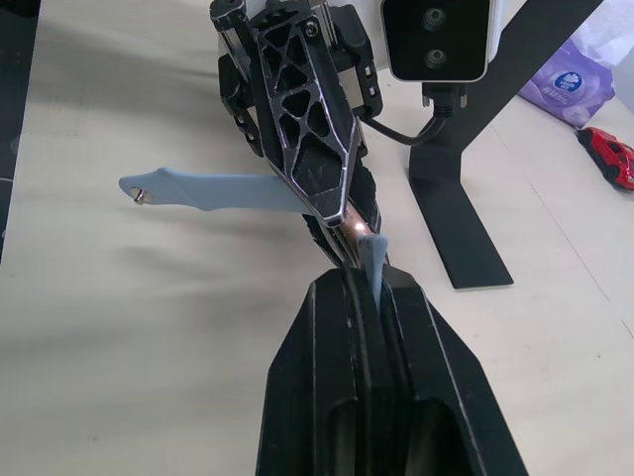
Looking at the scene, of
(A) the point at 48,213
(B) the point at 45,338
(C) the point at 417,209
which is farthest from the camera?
(C) the point at 417,209

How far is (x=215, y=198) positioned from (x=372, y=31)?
8.9cm

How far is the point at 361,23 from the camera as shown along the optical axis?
0.476 ft

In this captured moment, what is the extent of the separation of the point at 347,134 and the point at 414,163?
0.215 metres

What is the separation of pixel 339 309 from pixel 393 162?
25.0 cm

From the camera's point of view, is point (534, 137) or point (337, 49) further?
point (534, 137)

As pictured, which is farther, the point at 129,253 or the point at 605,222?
the point at 605,222

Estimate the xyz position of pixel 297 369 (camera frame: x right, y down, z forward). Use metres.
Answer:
(-0.003, 0.022, 0.064)

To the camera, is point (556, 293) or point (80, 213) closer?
point (80, 213)

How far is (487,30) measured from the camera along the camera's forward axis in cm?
13.7

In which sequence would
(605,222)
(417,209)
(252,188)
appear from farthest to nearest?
1. (605,222)
2. (417,209)
3. (252,188)

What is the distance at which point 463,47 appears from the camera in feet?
0.473

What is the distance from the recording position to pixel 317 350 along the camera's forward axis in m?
0.063

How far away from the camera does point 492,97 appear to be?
25.0cm

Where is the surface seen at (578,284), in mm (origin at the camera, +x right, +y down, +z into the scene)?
(211, 39, 309)

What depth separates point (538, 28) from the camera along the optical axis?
0.210 meters

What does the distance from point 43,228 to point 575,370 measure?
0.319m

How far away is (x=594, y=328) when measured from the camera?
286mm

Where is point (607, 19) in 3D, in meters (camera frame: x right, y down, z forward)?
(0.339, -0.251, 0.446)

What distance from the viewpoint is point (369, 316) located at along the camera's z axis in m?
0.070

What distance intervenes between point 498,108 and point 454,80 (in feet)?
0.394

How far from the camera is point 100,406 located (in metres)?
0.145

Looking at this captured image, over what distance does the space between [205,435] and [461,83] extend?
18.1 cm
